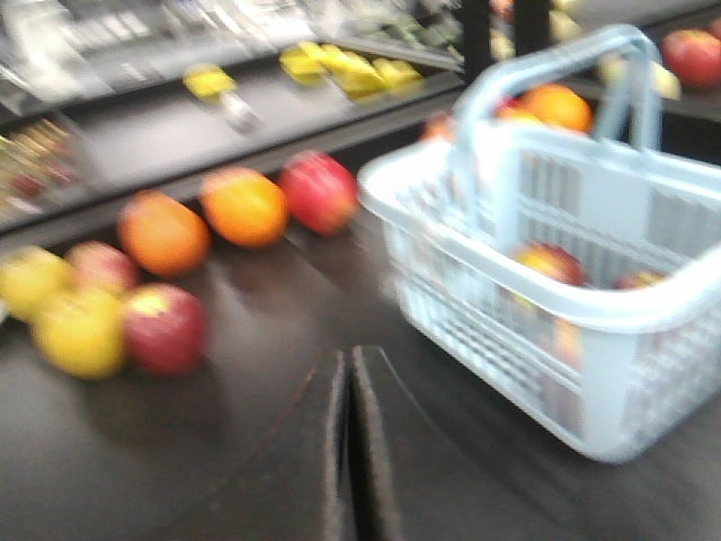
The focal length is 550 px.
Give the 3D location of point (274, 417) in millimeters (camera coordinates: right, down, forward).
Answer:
(-63, 141, 478)

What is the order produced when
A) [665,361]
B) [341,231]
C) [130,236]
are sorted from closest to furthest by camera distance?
1. [665,361]
2. [130,236]
3. [341,231]

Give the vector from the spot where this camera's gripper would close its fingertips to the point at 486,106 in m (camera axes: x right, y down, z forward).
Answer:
(0.085, -0.120, 0.224)

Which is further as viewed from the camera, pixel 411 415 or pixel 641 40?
pixel 641 40

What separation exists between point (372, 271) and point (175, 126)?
2.830ft

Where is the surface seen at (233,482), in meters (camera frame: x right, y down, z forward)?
(-0.014, 0.029, 0.070)

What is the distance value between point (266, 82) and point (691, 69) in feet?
3.41

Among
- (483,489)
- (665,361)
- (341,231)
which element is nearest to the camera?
(483,489)

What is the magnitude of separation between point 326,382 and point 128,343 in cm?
46.9

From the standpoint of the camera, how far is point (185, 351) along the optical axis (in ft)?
1.71

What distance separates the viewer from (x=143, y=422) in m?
0.50

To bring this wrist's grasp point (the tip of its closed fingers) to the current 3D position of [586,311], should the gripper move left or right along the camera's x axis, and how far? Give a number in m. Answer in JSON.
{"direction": "right", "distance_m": 0.131}

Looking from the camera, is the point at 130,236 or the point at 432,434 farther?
the point at 130,236

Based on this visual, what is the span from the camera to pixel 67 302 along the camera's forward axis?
1.843 feet

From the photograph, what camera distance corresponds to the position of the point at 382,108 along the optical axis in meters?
0.99

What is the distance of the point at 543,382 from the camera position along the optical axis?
0.39 metres

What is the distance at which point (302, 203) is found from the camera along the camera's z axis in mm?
718

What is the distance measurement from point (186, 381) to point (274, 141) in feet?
1.57

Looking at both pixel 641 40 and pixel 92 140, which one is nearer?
pixel 641 40

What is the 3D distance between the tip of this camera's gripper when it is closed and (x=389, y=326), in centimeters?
44.3

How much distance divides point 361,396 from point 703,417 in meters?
0.42

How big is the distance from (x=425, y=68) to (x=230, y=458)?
0.98 m

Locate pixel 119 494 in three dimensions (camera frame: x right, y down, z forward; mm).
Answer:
(-176, 187, 435)

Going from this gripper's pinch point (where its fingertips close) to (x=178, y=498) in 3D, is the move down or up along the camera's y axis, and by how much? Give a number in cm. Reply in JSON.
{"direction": "down", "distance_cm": 15.5}

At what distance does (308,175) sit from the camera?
2.353ft

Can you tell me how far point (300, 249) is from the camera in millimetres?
730

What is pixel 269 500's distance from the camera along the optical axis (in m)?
0.07
